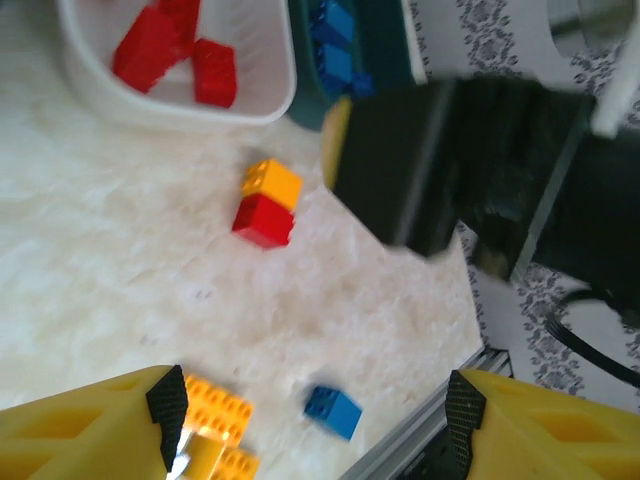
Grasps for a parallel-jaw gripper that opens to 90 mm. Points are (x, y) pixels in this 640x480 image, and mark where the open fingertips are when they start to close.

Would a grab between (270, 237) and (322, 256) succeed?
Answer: No

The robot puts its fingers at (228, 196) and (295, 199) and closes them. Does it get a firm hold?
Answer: Yes

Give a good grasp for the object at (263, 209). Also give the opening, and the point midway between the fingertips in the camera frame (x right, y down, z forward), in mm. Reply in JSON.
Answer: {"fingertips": [[220, 200], [295, 232]], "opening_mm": 81, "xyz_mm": [-47, -23, 350]}

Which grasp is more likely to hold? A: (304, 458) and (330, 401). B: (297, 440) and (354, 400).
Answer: B

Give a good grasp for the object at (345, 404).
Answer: [[313, 438], [337, 383]]

